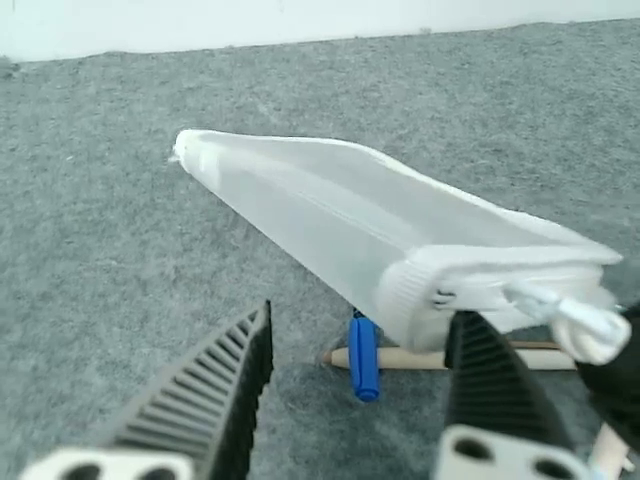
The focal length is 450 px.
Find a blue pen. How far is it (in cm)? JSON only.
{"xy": [362, 358], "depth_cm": 21.3}
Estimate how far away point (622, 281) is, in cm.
24.1
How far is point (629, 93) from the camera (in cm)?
32.2
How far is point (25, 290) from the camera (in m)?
0.27
